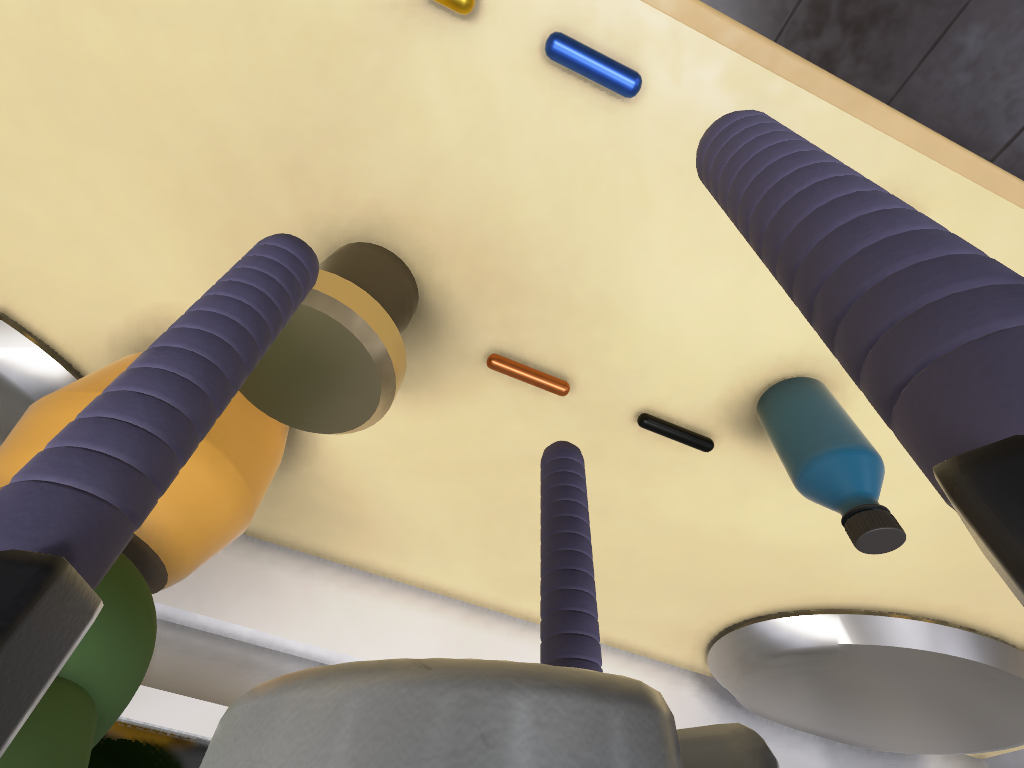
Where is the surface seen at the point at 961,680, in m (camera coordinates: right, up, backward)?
(0.642, -0.423, -0.645)

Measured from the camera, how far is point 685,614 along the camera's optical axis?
0.700m

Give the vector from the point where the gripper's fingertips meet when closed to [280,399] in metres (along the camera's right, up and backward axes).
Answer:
(-0.171, -0.034, -0.190)

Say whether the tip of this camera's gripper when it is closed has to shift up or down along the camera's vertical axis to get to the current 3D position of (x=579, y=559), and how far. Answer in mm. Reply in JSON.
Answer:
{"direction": "down", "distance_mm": 77}

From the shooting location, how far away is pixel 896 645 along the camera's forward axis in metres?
0.620

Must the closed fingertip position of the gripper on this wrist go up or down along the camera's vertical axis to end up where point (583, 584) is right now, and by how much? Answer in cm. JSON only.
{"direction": "down", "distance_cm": 8.2}

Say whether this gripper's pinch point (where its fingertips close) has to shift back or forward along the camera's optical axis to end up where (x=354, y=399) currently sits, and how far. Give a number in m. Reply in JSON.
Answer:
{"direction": "forward", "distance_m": 0.182}

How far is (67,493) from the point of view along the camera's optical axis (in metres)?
0.062

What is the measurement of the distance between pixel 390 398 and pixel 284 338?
0.079 m

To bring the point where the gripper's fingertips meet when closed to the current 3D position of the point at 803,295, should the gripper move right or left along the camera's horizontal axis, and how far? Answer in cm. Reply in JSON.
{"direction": "right", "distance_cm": 3.6}

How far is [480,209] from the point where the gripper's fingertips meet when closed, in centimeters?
26.3

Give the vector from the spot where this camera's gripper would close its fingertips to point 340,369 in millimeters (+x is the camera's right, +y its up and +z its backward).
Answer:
(-119, -13, -168)

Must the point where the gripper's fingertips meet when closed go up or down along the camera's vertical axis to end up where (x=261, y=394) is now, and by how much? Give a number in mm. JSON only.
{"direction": "down", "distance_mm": 31}

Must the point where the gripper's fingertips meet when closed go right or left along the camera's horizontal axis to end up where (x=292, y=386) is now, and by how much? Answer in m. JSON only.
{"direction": "left", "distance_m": 0.158}

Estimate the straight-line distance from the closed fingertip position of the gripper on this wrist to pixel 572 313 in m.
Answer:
0.287

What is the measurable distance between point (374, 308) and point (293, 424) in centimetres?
11.5

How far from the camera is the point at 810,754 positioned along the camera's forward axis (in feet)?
2.544

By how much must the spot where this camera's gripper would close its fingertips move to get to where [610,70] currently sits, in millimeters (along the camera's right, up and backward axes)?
(62, 182, -156)

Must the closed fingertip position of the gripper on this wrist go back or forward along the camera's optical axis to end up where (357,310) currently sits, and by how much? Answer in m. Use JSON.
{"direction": "forward", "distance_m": 0.152}

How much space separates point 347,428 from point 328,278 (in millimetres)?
111
